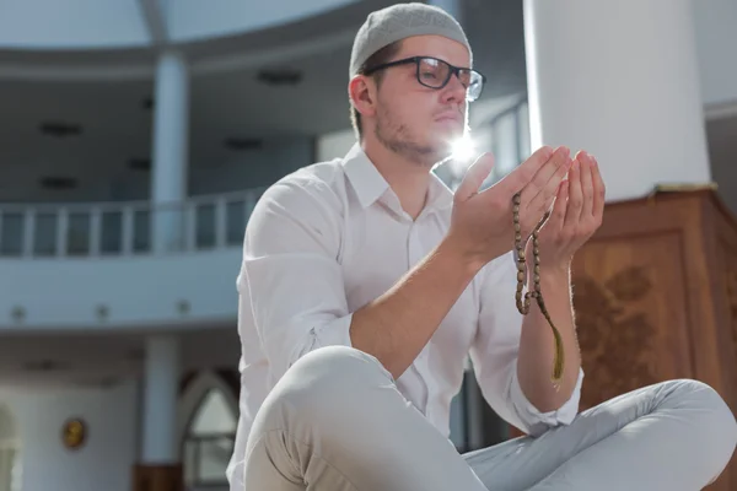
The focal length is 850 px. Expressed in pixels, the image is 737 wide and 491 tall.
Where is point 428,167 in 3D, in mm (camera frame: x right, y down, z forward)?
(123, -161, 1760)

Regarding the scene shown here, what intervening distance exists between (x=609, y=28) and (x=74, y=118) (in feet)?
42.7

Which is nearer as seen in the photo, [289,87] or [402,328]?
[402,328]

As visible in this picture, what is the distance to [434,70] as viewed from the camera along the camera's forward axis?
1700 mm

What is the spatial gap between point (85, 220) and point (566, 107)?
12.9m

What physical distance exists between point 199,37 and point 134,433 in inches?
348

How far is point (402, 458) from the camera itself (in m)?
0.99

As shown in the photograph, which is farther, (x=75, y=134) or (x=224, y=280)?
(x=75, y=134)

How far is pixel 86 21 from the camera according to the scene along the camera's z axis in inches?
485

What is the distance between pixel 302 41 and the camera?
39.1 feet

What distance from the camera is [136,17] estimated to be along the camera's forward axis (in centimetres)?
1231

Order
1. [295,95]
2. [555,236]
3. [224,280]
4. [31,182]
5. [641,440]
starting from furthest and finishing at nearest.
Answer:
[31,182]
[295,95]
[224,280]
[555,236]
[641,440]

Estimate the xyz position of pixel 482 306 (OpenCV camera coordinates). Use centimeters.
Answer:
(25, 13, 184)

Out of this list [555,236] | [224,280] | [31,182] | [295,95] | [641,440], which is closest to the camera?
[641,440]

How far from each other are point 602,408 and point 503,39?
10.6 meters

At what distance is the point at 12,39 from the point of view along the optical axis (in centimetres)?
1225

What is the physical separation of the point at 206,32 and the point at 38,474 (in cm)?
1072

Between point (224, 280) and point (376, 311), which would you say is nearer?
point (376, 311)

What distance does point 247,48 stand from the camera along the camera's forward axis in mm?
12320

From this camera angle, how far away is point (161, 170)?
11953mm

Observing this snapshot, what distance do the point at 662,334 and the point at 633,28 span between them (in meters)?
1.19

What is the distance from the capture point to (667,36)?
131 inches

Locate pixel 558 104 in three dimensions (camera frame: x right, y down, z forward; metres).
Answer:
(0.74, -0.55, 3.34)
